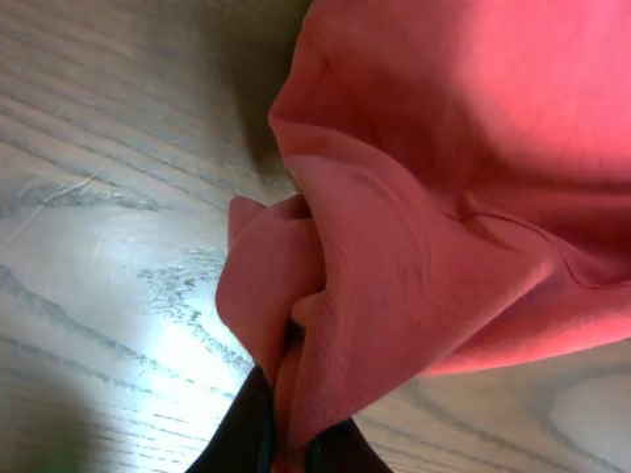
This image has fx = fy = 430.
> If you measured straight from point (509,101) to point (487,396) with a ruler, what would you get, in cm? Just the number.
15.3
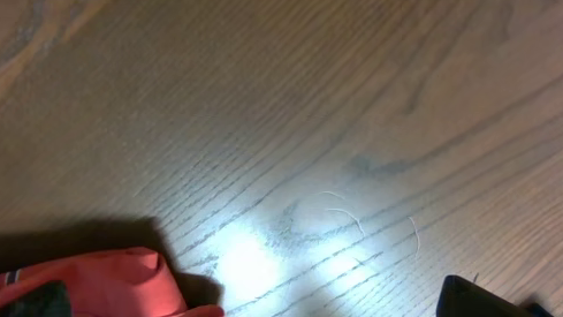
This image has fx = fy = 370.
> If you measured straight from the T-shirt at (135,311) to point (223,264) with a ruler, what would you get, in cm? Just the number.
7.1
